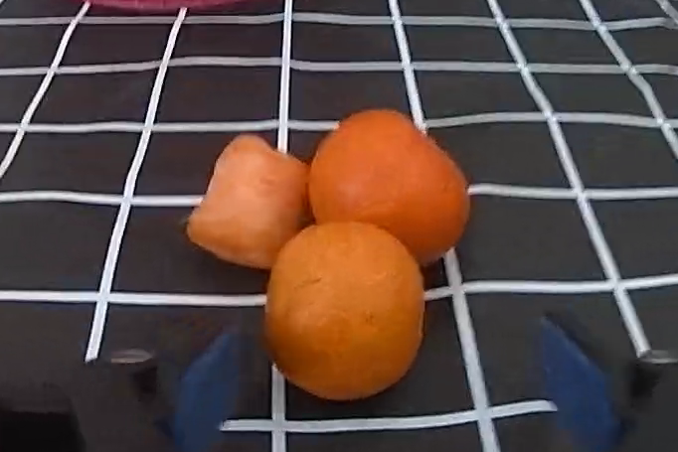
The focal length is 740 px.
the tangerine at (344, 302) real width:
3 cm
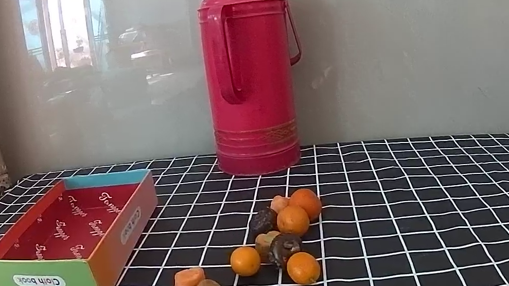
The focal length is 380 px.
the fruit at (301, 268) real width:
3 cm
